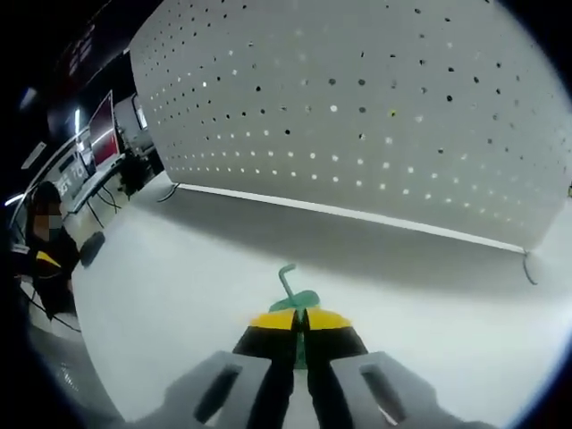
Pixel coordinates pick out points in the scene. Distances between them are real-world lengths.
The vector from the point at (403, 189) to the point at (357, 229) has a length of 7.0 cm.
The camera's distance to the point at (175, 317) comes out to 14.9 cm.
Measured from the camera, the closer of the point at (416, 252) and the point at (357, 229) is the point at (416, 252).
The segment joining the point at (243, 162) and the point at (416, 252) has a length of 23.9 cm.
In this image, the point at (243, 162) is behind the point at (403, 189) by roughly 6.3 cm.
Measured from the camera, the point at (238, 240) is 22.2 cm away.
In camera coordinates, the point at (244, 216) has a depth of 25.4 cm.
